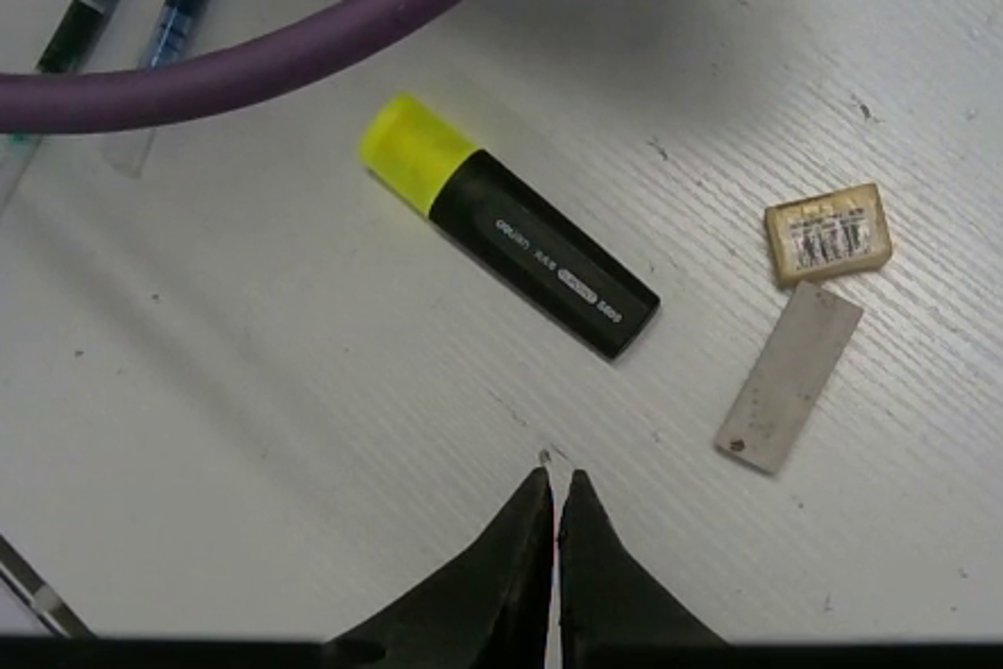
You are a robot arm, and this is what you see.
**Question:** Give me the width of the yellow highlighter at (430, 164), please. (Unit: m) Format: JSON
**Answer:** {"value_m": 0.027}

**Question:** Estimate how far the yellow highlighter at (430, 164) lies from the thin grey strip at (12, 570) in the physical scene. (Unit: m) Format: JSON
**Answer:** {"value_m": 0.206}

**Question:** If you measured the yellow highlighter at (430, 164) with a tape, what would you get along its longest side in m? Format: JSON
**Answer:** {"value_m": 0.105}

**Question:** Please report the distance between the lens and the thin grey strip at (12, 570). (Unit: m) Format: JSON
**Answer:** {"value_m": 0.308}

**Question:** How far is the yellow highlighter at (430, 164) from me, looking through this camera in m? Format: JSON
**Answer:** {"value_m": 0.270}

